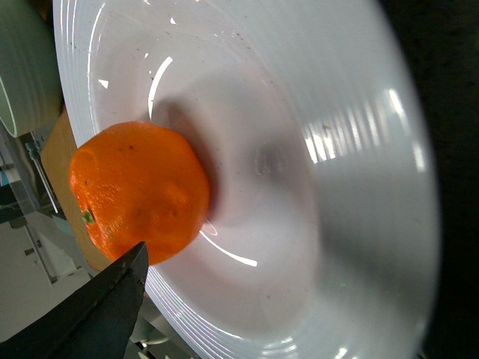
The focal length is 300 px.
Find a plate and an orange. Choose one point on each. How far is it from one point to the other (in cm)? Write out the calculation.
Plate: pixel (352, 181), depth ≈ 7.4 cm
Orange: pixel (138, 179), depth ≈ 13.0 cm
Gap in the image plane ≈ 7.2 cm
Depth gap = 13.0 - 7.4 = 5.6 cm
Distance = sqrt(gap in the image plane^2 + depth gap^2) = sqrt(7.2^2 + 5.6^2) = 9.1 cm
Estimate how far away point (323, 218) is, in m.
0.085
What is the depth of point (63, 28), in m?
0.155
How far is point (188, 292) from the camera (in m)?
0.177
